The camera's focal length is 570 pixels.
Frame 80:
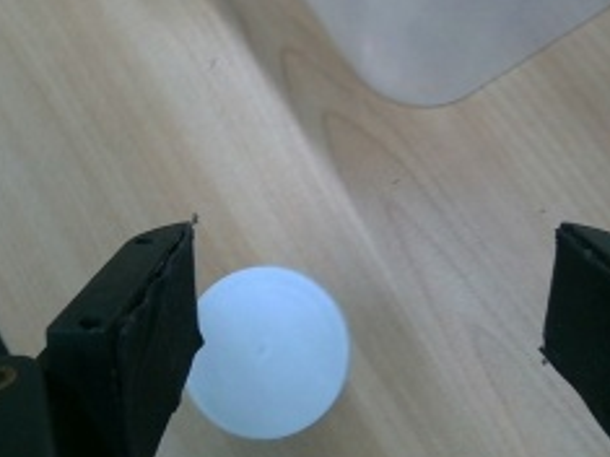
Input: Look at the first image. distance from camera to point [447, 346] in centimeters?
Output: Approximately 18.2 cm
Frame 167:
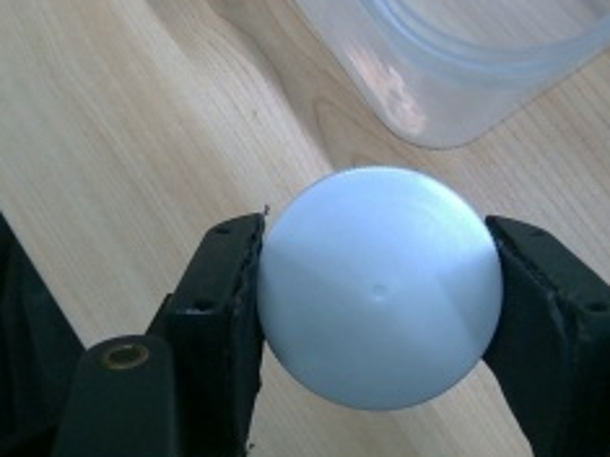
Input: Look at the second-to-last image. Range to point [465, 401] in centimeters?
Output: Approximately 17.9 cm
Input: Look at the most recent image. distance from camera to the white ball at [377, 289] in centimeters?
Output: Approximately 8.4 cm
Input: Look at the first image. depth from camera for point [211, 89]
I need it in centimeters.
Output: Approximately 20.1 cm
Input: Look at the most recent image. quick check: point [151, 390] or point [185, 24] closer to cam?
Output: Point [151, 390]
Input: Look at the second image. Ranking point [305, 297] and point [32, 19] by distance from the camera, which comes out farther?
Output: Point [32, 19]
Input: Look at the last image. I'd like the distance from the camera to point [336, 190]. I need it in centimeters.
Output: Approximately 8.8 cm
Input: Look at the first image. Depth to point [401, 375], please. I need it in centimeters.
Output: Approximately 18.1 cm
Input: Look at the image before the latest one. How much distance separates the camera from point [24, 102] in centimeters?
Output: Approximately 20.5 cm
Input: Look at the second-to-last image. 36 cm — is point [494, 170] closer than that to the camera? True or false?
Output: True
